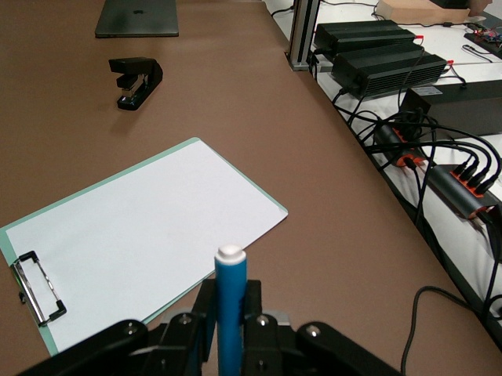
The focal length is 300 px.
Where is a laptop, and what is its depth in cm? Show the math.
Pixel: (124, 19)
Edge pixels: (99, 19), (176, 19)
Span in pixels = 176 - 99 = 77 px
Physical span: about 21.3 cm
Distance = focal length * physical span / span in pixels = 300 * 21.3 / 77 = 83.0 cm
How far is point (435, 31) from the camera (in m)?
1.020
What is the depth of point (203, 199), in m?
0.434
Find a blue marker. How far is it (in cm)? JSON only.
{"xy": [230, 264], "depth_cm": 14.9}
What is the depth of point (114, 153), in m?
0.487
